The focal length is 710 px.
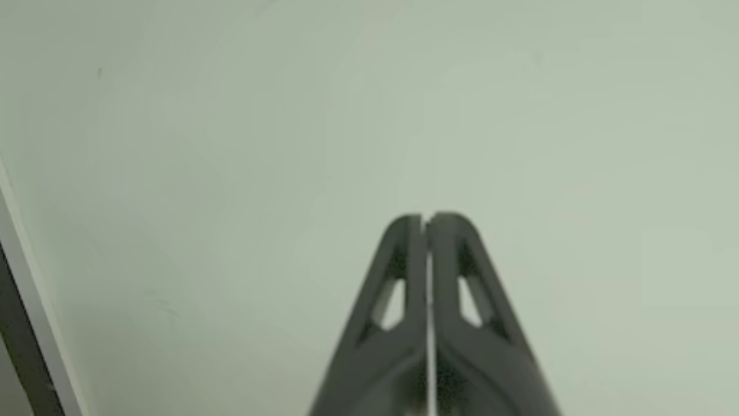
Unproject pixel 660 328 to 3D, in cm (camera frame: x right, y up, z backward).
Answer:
(33.2, -13.9, -78.3)

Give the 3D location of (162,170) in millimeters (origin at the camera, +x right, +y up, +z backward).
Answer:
(-210, 38, -727)

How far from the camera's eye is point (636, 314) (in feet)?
2.54

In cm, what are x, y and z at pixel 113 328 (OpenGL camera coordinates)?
(-30.1, -14.3, -84.9)

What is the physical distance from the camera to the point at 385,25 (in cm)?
62.7

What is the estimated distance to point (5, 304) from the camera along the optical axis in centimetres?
83.7

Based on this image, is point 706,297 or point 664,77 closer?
point 664,77

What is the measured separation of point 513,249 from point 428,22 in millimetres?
263

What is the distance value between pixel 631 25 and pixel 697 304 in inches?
13.37

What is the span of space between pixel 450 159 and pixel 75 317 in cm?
48.4

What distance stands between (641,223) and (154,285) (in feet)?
1.76

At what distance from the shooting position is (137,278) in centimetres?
80.6

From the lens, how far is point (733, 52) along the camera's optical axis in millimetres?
611

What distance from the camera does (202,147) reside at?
70.9 centimetres

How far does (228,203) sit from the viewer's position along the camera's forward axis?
74.3cm

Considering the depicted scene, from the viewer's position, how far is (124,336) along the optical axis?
0.85 metres

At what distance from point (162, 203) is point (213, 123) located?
11.6 cm

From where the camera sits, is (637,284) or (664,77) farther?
(637,284)

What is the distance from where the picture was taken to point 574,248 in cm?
73.6

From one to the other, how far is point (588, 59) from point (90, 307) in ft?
2.03
